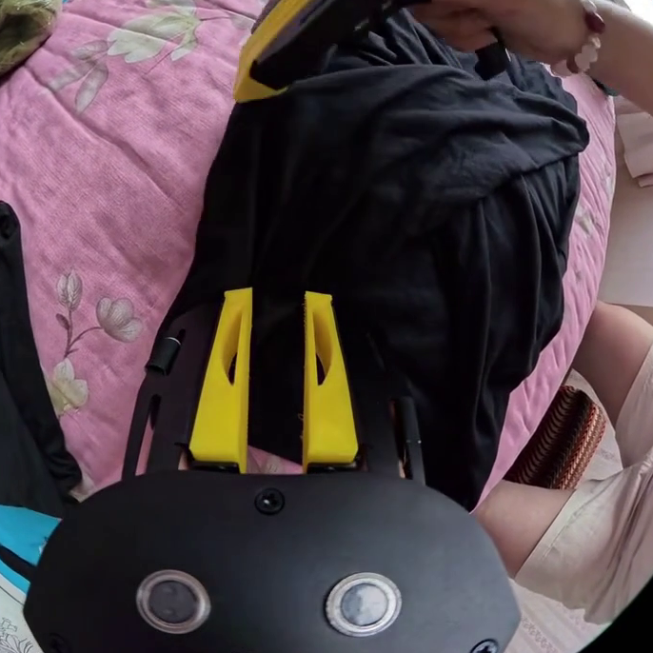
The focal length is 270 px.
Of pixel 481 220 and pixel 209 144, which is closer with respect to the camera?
pixel 209 144

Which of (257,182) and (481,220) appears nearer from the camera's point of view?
(257,182)

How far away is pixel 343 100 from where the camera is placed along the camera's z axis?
5.83 inches

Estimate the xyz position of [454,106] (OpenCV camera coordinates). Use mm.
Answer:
(122, -183, 170)

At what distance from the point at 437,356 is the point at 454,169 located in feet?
0.48

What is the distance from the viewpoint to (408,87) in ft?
0.51

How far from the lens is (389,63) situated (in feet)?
0.50

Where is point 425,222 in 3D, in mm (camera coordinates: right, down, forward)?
(78, -76, 189)

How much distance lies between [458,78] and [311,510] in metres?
0.32

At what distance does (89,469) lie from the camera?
16.7 cm

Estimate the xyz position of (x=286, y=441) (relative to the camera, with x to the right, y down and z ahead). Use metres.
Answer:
(-0.027, 0.087, 0.192)

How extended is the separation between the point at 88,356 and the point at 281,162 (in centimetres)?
20.4

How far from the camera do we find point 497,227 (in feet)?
0.63

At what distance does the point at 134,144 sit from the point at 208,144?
0.06 meters

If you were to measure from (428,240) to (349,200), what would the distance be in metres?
0.07

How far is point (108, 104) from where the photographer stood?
0.12m

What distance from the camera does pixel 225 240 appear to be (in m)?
0.16

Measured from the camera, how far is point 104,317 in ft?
0.50

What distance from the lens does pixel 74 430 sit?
0.520 ft

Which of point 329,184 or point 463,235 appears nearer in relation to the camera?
point 329,184

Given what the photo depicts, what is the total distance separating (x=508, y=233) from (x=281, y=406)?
22.9 centimetres
